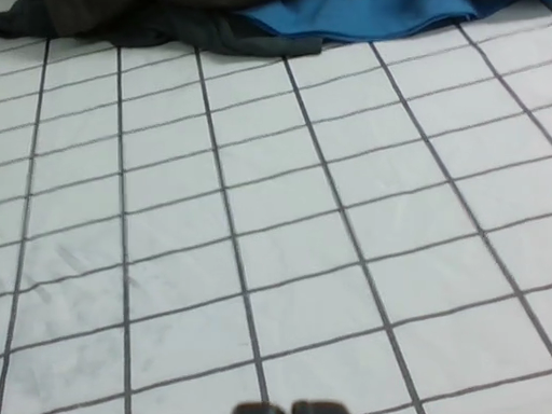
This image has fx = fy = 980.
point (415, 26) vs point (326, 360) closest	point (326, 360)
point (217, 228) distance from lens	16.7 in
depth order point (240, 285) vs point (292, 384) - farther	point (240, 285)
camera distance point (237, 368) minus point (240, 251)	-2.2 in
